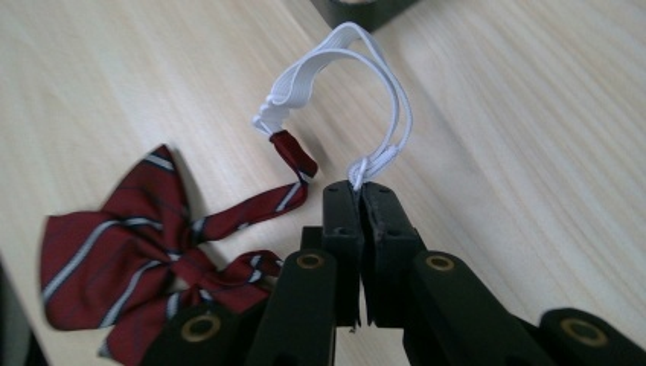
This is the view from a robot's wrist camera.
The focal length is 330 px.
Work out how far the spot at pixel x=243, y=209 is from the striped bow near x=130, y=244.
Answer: approximately 6.0 cm
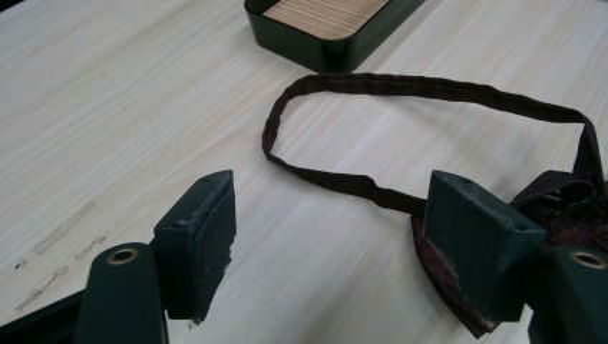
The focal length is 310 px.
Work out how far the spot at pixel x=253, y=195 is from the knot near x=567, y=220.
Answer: approximately 14.2 cm
